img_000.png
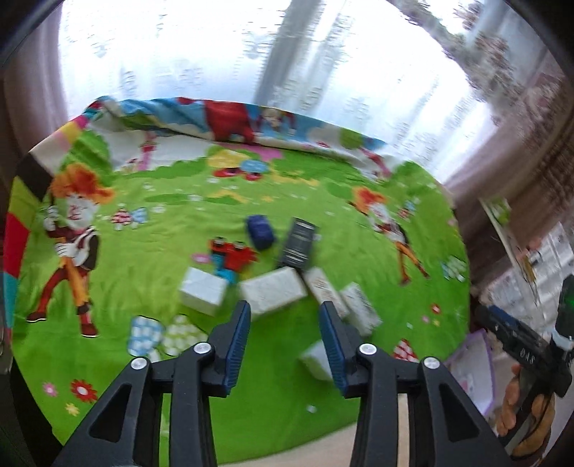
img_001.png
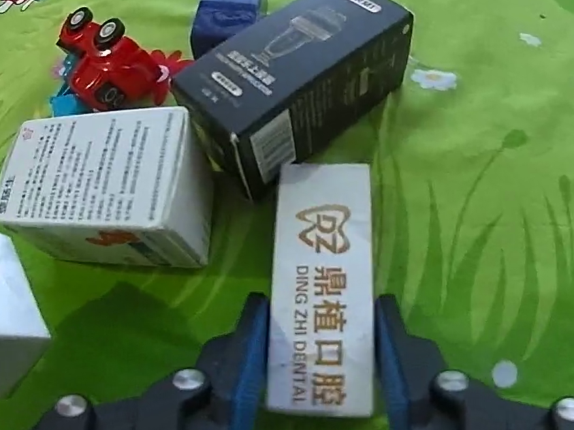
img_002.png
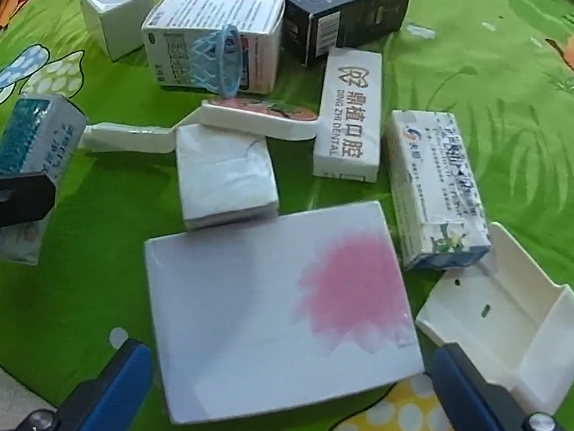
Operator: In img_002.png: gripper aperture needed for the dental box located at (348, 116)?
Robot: Just about 3.0 cm.
